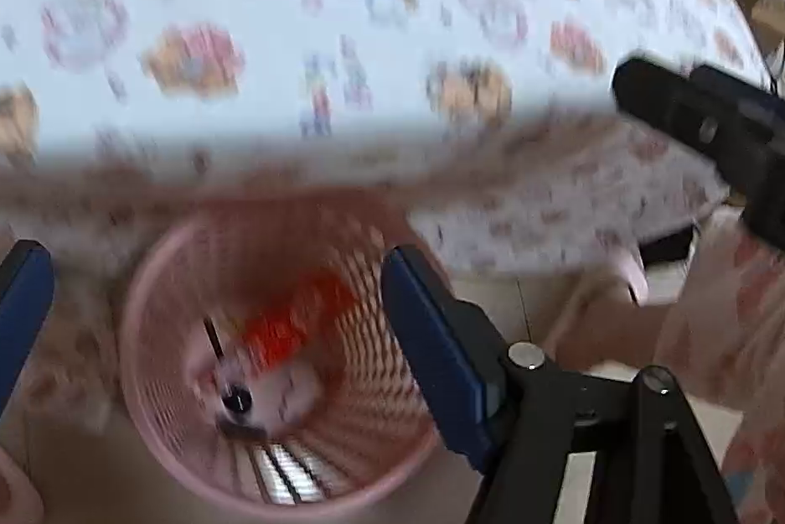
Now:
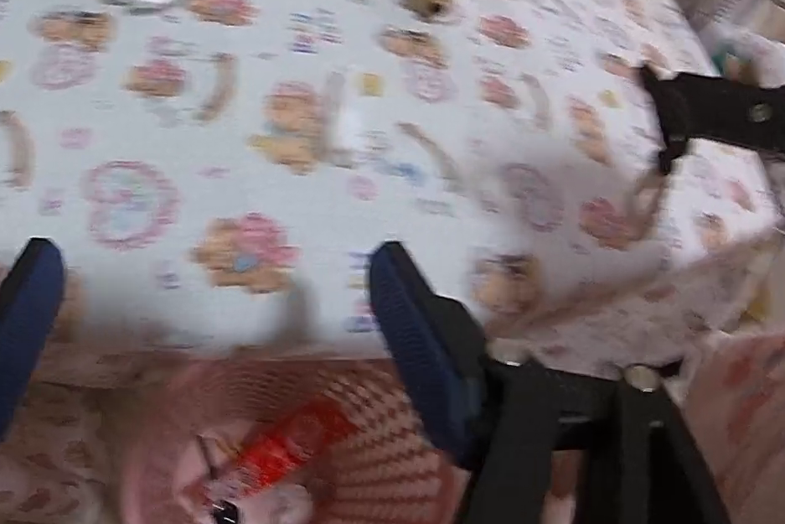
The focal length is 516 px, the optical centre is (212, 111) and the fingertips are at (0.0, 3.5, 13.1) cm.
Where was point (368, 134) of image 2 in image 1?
out of view
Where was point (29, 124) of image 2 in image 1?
out of view
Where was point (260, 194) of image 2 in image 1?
[209, 12]
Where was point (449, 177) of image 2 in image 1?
out of view
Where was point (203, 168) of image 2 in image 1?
out of view
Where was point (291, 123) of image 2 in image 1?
out of view
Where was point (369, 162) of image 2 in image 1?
out of view
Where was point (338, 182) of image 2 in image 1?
[287, 0]
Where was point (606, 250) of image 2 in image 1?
[577, 74]
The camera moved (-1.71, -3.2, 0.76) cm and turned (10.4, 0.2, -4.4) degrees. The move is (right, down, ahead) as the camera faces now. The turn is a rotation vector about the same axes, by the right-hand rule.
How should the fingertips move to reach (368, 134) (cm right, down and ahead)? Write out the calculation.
Same point in image 1: out of view, so can't triangulate
Depth by eye ≈ 20.5 cm
Right of the camera ≈ 6.4 cm
Down from the camera ≈ 1.0 cm
From the fingertips = (right, down, depth) - fingertips = (6.4, 1.0, 20.5) - (0.0, 3.5, 13.1) = (6.4, -2.5, 7.4) cm
Between the fingers? no
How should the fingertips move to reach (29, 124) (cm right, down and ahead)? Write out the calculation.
Same point in image 1: out of view, so can't triangulate
Depth by eye ≈ 19.2 cm
Right of the camera ≈ -7.1 cm
Down from the camera ≈ 0.5 cm
From the fingertips = (right, down, depth) - fingertips = (-7.1, 0.5, 19.2) - (0.0, 3.5, 13.1) = (-7.1, -3.0, 6.1) cm
Between the fingers? no
